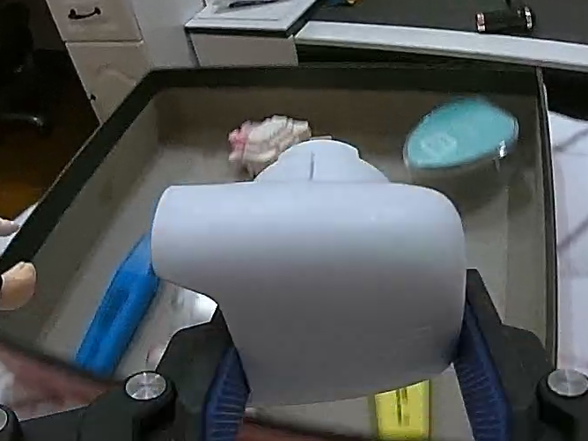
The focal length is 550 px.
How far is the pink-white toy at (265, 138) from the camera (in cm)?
36.9
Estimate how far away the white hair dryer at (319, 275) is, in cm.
10.0
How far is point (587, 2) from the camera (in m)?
1.163
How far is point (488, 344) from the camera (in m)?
0.087
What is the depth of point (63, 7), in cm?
116.2
